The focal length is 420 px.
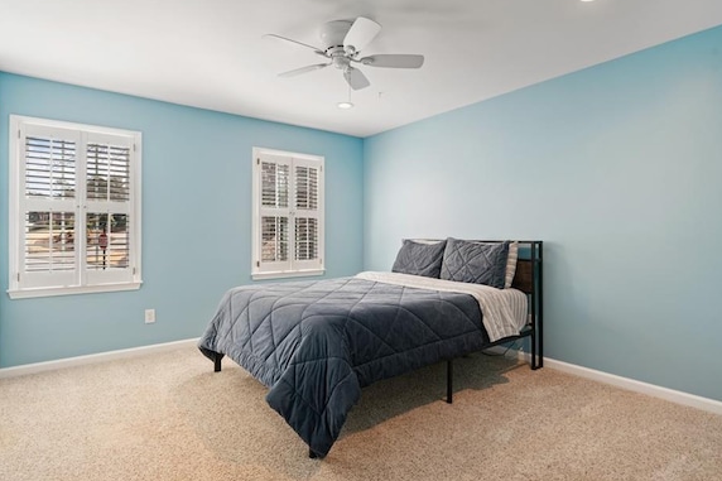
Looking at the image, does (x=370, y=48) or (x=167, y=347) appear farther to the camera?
(x=167, y=347)

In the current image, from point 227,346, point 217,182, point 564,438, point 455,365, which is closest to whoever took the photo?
point 564,438

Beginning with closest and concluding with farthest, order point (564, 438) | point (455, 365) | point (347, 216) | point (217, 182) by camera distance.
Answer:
point (564, 438), point (455, 365), point (217, 182), point (347, 216)

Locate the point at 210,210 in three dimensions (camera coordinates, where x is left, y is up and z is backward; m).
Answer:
(1.56, 0.31, -4.33)

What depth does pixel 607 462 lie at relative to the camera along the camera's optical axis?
2.05 metres

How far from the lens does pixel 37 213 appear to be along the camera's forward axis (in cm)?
343

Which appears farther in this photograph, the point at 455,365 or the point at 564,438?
the point at 455,365

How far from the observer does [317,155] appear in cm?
515

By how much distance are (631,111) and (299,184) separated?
3.35m

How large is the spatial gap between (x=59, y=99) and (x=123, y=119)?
18.6 inches

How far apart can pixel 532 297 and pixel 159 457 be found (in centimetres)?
291

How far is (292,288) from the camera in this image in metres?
3.20

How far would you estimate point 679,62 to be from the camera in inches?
111

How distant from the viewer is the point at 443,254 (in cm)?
398

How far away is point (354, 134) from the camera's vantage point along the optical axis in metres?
5.41

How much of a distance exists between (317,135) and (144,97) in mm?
1926

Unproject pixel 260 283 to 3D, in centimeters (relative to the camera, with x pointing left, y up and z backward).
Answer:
(113, -49, -469)

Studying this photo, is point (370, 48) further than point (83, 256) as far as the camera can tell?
No

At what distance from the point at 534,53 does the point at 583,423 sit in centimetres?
252

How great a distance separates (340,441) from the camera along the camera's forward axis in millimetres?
2249

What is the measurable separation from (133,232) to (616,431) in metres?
4.08

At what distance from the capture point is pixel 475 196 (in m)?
4.19

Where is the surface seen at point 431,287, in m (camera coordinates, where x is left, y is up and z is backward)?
(-0.58, -0.38, -3.40)
